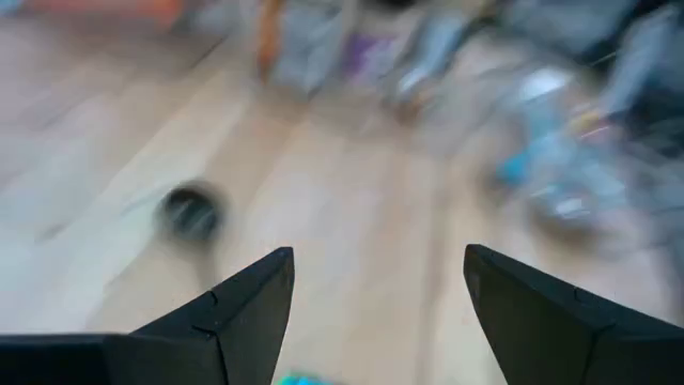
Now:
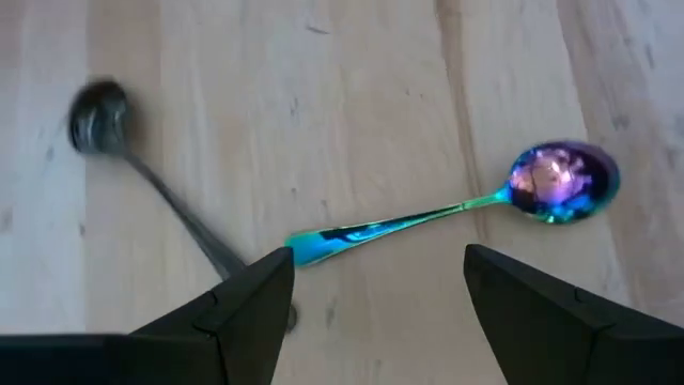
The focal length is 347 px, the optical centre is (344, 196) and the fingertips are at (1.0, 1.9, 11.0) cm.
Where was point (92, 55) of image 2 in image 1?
[216, 164]
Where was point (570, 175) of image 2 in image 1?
out of view
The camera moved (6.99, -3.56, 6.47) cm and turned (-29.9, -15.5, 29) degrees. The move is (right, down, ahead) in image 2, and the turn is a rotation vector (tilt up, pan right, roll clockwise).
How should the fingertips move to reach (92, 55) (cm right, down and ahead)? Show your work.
In image 1: (216, 164)
Lens distortion: small
Corrected for the turn = (216, 164) rotated by (29.9, 15.5, -29) degrees = (255, 25)
Disparity in x = 255 - 92 = 163 px
Pixels from centre = 255 - 344 = -89 px
Depth = (focal length * move right - pixels from centre * move ahead) / disparity = (347 * 6.99 - (-89) * 6.47) / 163 = (2425.53 - (-575.83)) / 163 = 3001.36 / 163 = 18.4 cm
Right of the camera ≈ -13.5 cm
Down from the camera ≈ -7.6 cm
Offset = (right, down, depth) - fingertips = (-13.5, -7.6, 18.4) - (1.0, 1.9, 11.0) = (-14.5, -9.5, 7.4) cm
Is that point where the fingertips would close? no
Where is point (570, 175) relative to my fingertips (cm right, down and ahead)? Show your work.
In image 1: out of view, so can't triangulate
Depth by eye ≈ 12.1 cm
Right of the camera = (x - centre x) * depth / focal length = (570 - 344) * 12.1 / 347 = 7.9 cm
Down from the camera = (y - centre y) * depth / focal length = (175 - 196) * 12.1 / 347 = -0.7 cm
Offset = (right, down, depth) - fingertips = (7.9, -0.7, 12.1) - (1.0, 1.9, 11.0) = (6.9, -2.6, 1.1) cm
Is that point where the fingertips would close? no
